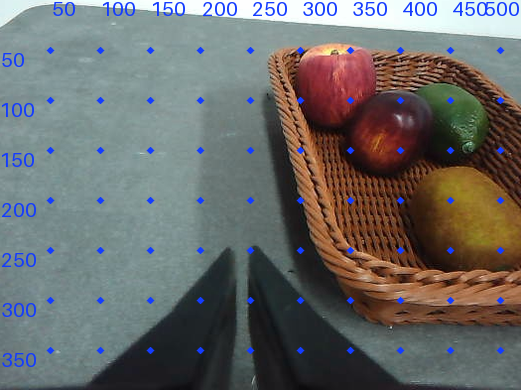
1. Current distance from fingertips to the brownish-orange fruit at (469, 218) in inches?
7.2 in
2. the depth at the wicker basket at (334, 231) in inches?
8.4 in
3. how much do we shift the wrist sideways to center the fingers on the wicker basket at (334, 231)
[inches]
Right: 1.7 in
